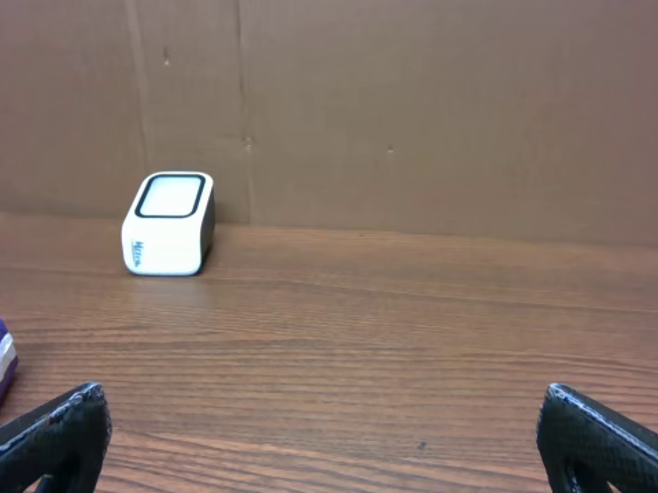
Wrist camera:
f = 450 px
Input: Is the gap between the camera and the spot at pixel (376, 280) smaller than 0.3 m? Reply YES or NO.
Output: NO
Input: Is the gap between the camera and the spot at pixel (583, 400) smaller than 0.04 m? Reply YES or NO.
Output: NO
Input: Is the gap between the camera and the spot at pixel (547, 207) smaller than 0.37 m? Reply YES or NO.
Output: NO
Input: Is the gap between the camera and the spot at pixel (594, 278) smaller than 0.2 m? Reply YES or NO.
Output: NO
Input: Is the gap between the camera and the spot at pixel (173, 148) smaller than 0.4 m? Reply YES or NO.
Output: NO
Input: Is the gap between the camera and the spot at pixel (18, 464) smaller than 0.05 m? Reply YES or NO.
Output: NO
